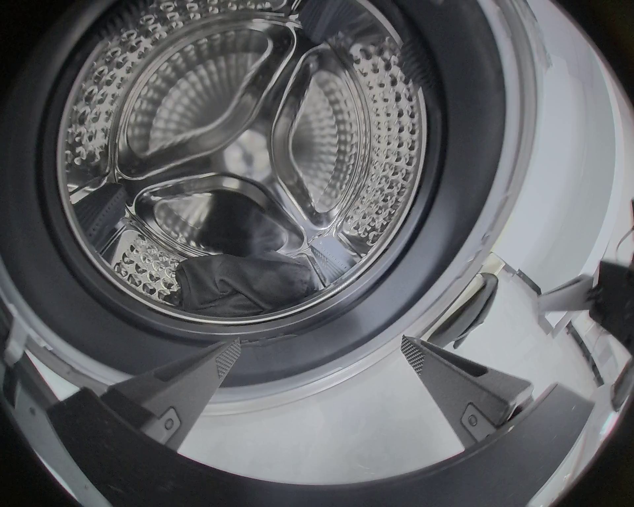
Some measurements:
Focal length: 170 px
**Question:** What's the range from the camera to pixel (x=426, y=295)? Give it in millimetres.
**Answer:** 140 mm.

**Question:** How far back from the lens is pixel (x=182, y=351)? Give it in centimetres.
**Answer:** 11.9 cm.

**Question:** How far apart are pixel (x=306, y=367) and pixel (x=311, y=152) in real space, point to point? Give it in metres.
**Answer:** 0.350 m.

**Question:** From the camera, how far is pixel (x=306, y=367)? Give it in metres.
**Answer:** 0.149 m.

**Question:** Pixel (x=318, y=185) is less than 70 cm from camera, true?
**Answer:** Yes.

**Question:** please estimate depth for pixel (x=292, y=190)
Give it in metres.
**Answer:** 0.336 m.

